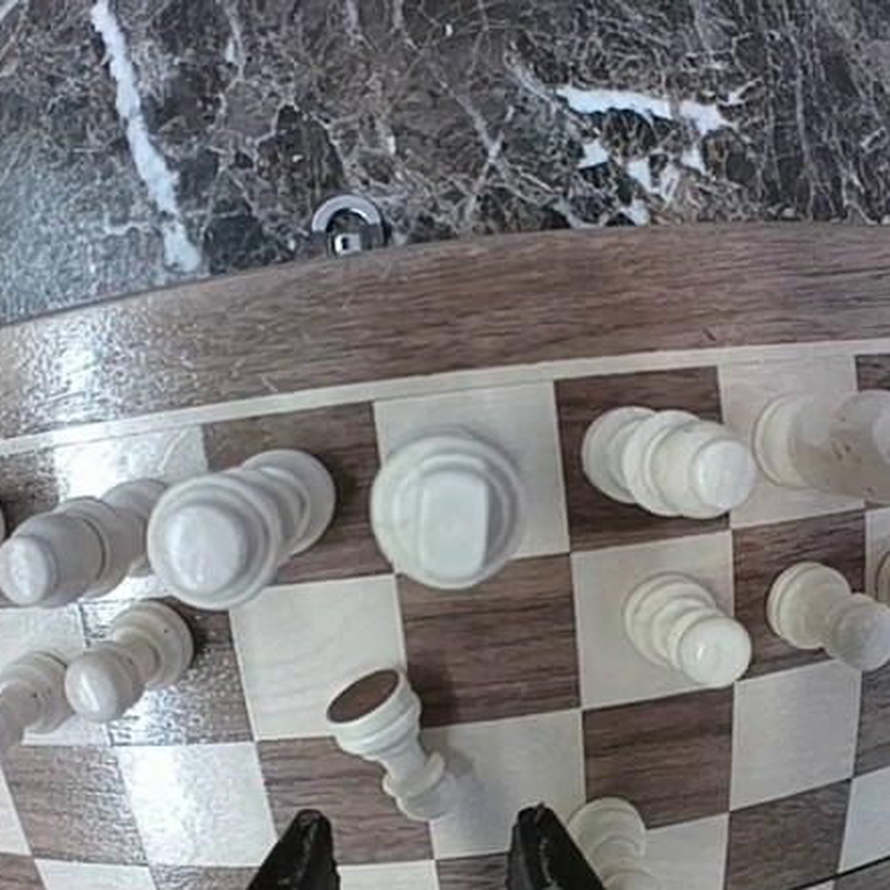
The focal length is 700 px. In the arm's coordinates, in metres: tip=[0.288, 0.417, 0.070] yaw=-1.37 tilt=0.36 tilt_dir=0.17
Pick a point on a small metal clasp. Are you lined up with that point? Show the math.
Small metal clasp: pixel (329, 211)
Where the gripper would land: (422, 766)
Offset right in the picture ≈ -0.018 m
Offset up in the picture ≈ 0.106 m
Picture right, in the arm's axes = (cos(yaw), sin(yaw)) = (cos(-1.37), sin(-1.37)) = (0.199, -0.980)
Picture up, in the arm's axes = (-sin(yaw), cos(yaw)) = (0.980, 0.199)
Move = offset right × picture right + offset up × picture up = -0.018 × (0.199, -0.980) + 0.106 × (0.980, 0.199) = (0.100, 0.039) m
New position = tip + move = (0.288, 0.417) + (0.100, 0.039) = (0.388, 0.456) m
Distance to move = √(0.100² + 0.039²) = 0.107 m
Lined up (within 0.02 m)? 0.107 ≥ 0.02, so no
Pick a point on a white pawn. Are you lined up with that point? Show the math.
White pawn: pixel (374, 718)
Where the gripper would land: (422, 766)
Offset right in the picture ≈ -0.008 m
Offset up in the picture ≈ 0.014 m
Picture right, in the arm's axes = (cos(yaw), sin(yaw)) = (cos(-1.37), sin(-1.37)) = (0.199, -0.980)
Picture up, in the arm's axes = (-sin(yaw), cos(yaw)) = (0.980, 0.199)
Move = offset right × picture right + offset up × picture up = -0.008 × (0.199, -0.980) + 0.014 × (0.980, 0.199) = (0.012, 0.011) m
New position = tip + move = (0.288, 0.417) + (0.012, 0.011) = (0.300, 0.428) m
Distance to move = √(0.012² + 0.011²) = 0.016 m
Lined up (within 0.02 m)? 0.016 < 0.02, so yes
